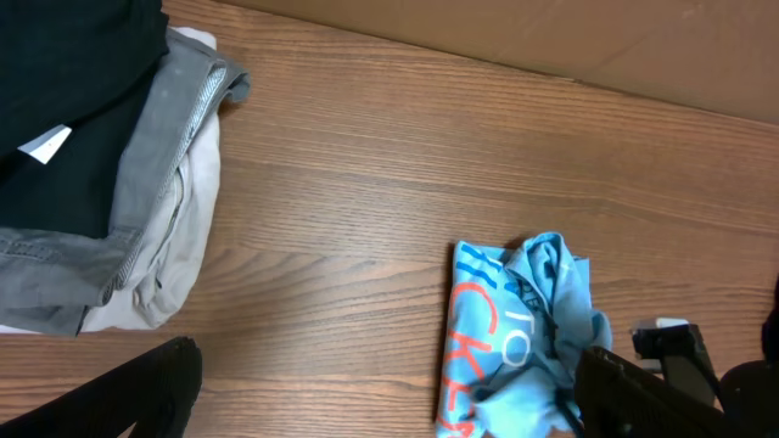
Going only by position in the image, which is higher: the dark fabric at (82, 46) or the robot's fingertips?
The dark fabric at (82, 46)
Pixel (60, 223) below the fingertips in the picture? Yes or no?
No
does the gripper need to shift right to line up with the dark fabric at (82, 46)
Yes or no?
No
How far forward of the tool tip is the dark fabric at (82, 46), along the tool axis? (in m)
0.196 m
